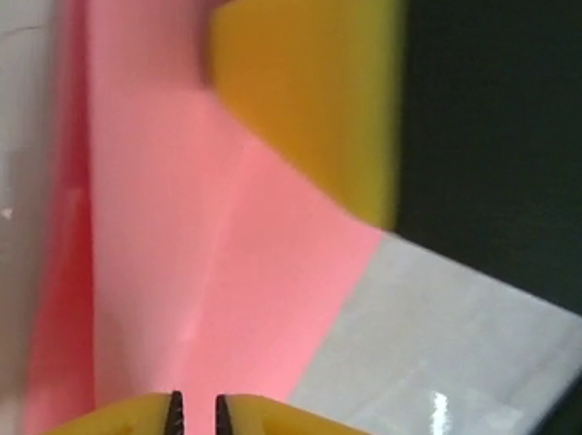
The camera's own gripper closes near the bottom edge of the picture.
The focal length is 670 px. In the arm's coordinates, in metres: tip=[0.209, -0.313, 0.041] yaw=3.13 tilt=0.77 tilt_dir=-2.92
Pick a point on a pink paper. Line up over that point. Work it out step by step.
Pink paper: pixel (203, 226)
Spot straight below the gripper: (98, 359)
Gap right in the image ≈ 0.023 m
Gap up in the image ≈ 0.017 m
Image right, in the arm's axes = (cos(yaw), sin(yaw)) = (cos(3.13), sin(3.13)) = (-1.000, 0.012)
Image up, in the arm's axes = (-sin(yaw), cos(yaw)) = (-0.012, -1.000)
Move = gap right * image right + gap up * image up = 0.023 * (-1.000, 0.012) + 0.017 * (-0.012, -1.000) = (-0.023, -0.017) m
New position = tip + move = (0.209, -0.313) + (-0.023, -0.017) = (0.186, -0.330) m
Distance to move = sqrt((-0.023)^2 + (-0.017)^2) = 0.029 m
Lined up to begin with (within 0.02 m)? 0.029 >= 0.02, so no
